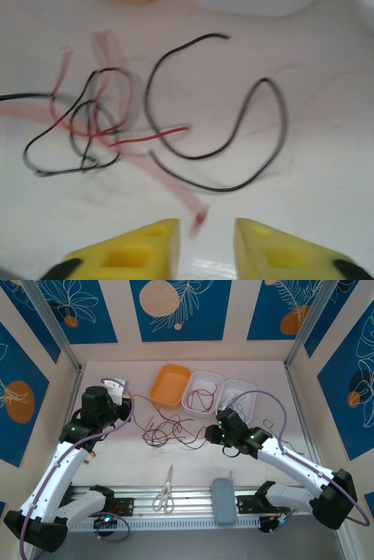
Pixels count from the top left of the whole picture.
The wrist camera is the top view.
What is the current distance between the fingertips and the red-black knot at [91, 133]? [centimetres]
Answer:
~28.5cm
